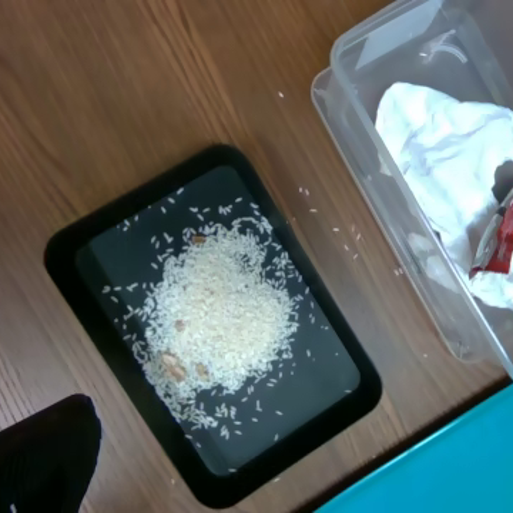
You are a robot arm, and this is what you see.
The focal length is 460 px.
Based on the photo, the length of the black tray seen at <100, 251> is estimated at 29 centimeters.
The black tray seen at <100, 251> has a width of 20 centimeters.
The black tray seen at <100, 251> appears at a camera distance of 41 centimeters.
